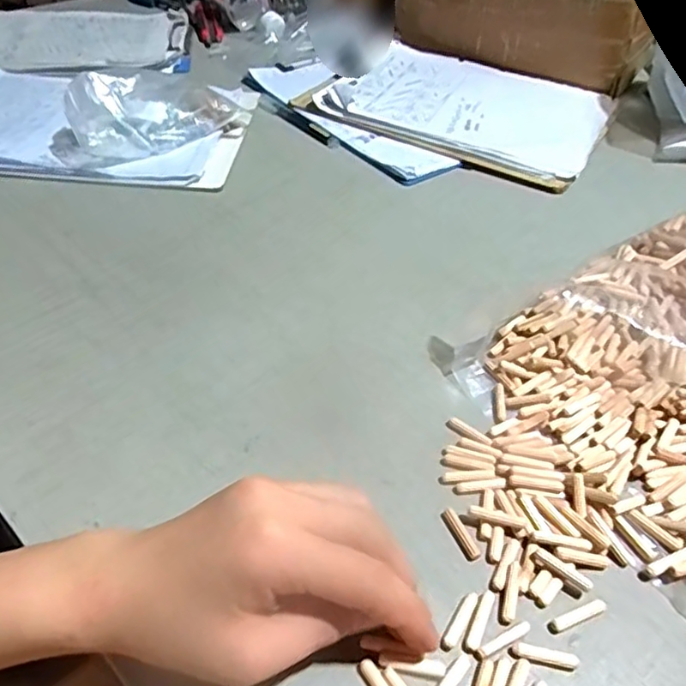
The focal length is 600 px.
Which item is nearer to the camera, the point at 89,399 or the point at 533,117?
the point at 89,399

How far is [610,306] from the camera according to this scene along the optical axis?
0.441 m

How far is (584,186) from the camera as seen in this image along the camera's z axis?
0.604m

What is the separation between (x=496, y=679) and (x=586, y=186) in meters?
0.488

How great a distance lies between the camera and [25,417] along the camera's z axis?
1.216ft

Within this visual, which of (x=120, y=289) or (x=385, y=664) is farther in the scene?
(x=120, y=289)

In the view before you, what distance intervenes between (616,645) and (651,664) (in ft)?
0.053

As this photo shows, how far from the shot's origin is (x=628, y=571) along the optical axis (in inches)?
12.37

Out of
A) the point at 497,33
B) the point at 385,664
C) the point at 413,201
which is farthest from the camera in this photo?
the point at 497,33

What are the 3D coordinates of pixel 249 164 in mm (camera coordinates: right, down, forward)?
(-96, -183, 613)

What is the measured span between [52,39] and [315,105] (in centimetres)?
42.5

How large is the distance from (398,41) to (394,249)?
45.5 centimetres

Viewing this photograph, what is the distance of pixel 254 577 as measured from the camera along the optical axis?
0.750 ft

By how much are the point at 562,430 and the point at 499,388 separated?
0.048 meters

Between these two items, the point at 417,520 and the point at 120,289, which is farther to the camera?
the point at 120,289

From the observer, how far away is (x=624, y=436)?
14.46 inches

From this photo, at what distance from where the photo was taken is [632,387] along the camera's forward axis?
0.397m

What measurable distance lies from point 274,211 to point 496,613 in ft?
1.246

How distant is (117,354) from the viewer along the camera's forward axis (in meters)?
0.413

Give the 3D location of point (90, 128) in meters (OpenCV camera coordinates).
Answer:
(-0.248, -0.211, 0.589)

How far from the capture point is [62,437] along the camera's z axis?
0.362 m

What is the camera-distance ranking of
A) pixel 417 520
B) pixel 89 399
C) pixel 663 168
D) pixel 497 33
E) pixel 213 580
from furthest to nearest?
pixel 497 33, pixel 663 168, pixel 89 399, pixel 417 520, pixel 213 580

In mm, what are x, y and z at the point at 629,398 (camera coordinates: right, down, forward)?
(186, 36, 390)
